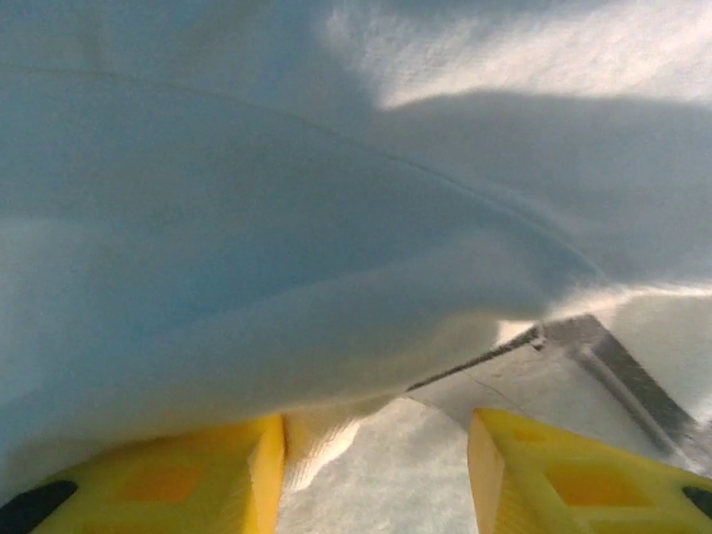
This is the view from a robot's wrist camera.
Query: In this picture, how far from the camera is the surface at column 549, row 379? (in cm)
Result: ~10.2 cm
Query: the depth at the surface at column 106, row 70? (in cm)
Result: ~11.3 cm
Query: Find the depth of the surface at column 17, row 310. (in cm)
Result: ~9.8 cm
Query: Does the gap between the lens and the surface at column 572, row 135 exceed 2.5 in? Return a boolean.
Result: True
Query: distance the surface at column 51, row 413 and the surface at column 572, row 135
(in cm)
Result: ~10.0 cm
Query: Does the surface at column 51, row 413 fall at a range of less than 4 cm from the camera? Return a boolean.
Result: False
